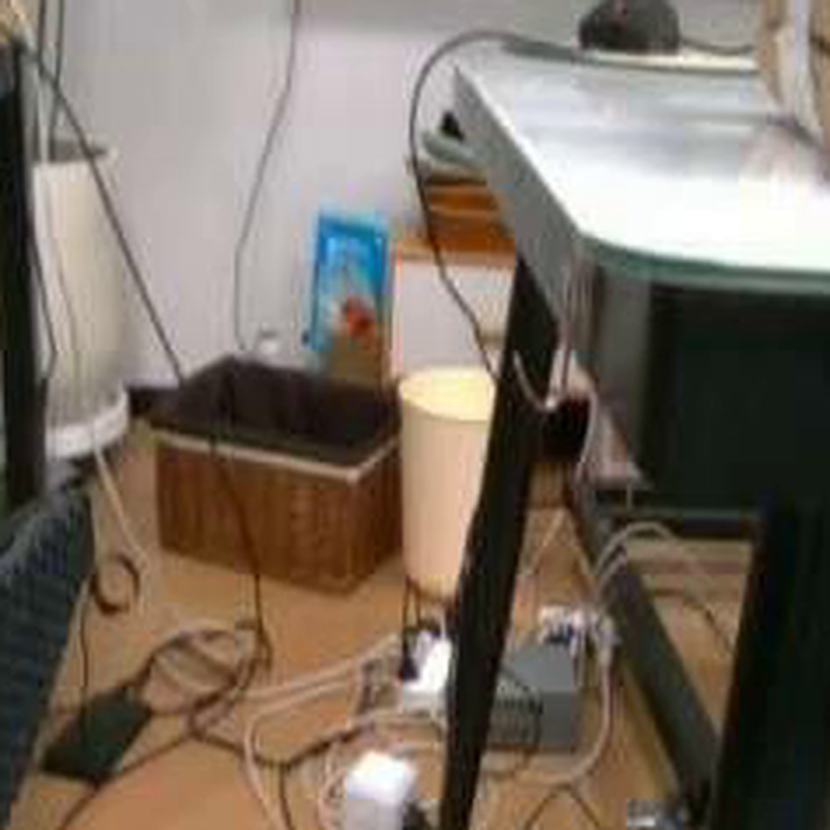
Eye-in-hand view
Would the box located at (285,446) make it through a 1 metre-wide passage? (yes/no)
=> Yes
